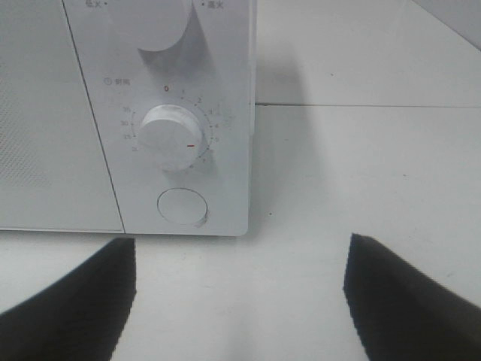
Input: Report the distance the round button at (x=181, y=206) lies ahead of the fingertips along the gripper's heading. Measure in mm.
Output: 139
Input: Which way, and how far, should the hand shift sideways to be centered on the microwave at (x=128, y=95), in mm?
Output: left: 63
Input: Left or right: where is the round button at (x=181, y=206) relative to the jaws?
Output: left
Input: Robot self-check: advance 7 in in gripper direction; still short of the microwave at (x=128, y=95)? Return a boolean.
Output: false
